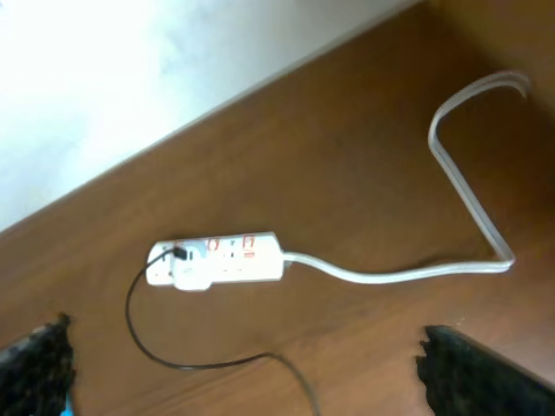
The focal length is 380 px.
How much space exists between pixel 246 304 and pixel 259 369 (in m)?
0.089

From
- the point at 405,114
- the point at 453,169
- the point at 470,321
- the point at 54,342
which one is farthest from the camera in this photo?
the point at 405,114

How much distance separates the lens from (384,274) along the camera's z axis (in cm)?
53.1

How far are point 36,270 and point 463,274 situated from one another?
0.674 metres

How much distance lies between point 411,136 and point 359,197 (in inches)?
4.99

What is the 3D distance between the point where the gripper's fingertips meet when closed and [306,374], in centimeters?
45.0

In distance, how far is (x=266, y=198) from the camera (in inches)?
23.56

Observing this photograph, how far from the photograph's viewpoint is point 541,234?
51.8cm

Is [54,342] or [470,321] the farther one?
[470,321]

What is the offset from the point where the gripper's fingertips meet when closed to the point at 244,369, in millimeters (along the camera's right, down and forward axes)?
(-38, 188, 421)

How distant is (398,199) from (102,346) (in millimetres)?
500

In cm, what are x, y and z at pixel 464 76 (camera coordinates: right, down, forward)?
(29.5, -20.8, 61.6)

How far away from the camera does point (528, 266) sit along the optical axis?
50.8 cm

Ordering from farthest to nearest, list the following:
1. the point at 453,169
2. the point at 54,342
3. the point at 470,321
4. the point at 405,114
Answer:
the point at 405,114 → the point at 453,169 → the point at 470,321 → the point at 54,342

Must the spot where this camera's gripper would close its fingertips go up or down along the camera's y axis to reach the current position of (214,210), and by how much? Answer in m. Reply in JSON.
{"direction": "up", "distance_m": 0.030}

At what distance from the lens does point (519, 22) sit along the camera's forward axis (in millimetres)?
534

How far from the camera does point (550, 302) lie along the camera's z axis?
1.609 ft

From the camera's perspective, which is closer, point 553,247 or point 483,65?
point 553,247

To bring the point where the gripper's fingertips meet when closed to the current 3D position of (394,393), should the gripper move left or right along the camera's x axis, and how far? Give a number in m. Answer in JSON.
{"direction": "right", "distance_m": 0.153}

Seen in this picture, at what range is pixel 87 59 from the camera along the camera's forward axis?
0.468 metres

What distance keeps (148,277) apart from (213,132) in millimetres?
273

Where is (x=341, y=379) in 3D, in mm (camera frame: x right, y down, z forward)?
(82, 223, 494)

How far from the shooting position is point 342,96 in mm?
640

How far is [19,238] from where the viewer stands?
0.650 m

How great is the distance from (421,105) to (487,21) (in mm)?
152

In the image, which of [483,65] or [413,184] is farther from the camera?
[483,65]

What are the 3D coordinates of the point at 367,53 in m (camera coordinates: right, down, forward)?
(0.154, -0.268, 0.661)
